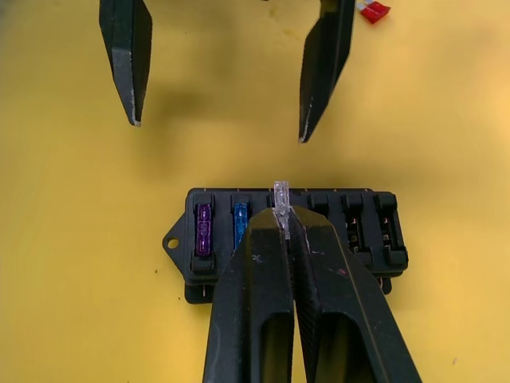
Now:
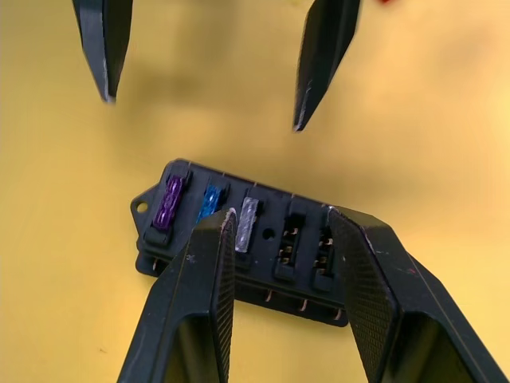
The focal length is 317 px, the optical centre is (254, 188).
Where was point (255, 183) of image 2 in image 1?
moved
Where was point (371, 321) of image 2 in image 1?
on the gripper
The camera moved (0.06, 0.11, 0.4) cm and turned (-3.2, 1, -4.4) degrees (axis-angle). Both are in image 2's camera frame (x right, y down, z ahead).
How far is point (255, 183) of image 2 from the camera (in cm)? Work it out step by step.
Same point in image 1: it moved, so can't triangulate
Estimated depth ≈ 13.9 cm
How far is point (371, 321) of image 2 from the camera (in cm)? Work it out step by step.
Same point in image 1: it moves with the camera, so can't triangulate
Estimated depth ≈ 6.7 cm
